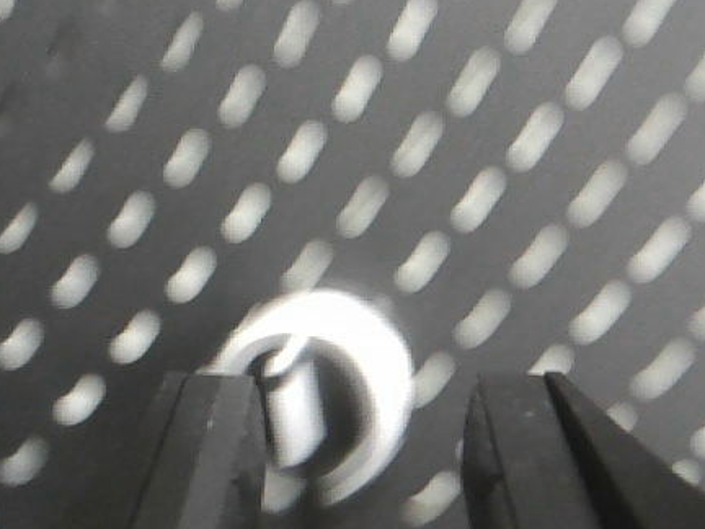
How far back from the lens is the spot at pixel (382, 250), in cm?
about 15.5 centimetres

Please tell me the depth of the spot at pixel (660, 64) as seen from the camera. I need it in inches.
about 5.9 inches

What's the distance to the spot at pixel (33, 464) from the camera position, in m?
about 0.164 metres

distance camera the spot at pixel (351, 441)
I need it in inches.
about 5.9 inches

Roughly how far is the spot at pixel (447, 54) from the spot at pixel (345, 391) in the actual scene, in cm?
about 6.5 centimetres

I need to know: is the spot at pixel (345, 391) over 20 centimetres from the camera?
no

